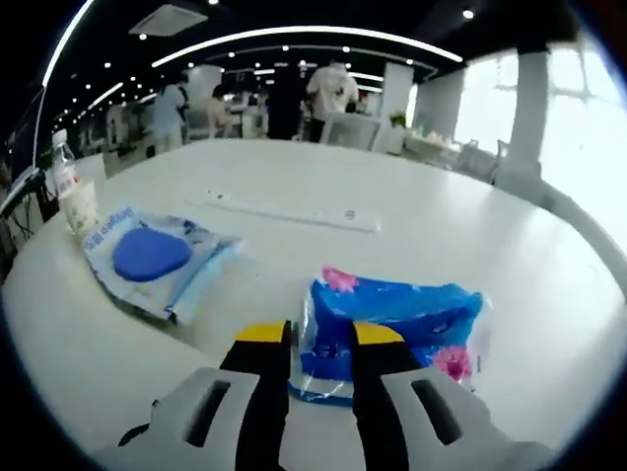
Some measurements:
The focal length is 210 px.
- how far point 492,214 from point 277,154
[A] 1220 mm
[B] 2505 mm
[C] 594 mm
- [C]
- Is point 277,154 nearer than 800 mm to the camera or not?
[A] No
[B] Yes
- [B]
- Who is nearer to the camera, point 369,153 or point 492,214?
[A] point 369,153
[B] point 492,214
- [B]
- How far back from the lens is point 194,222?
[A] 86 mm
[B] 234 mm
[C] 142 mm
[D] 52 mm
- [B]
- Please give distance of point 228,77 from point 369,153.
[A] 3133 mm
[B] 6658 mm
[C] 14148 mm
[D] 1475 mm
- [A]
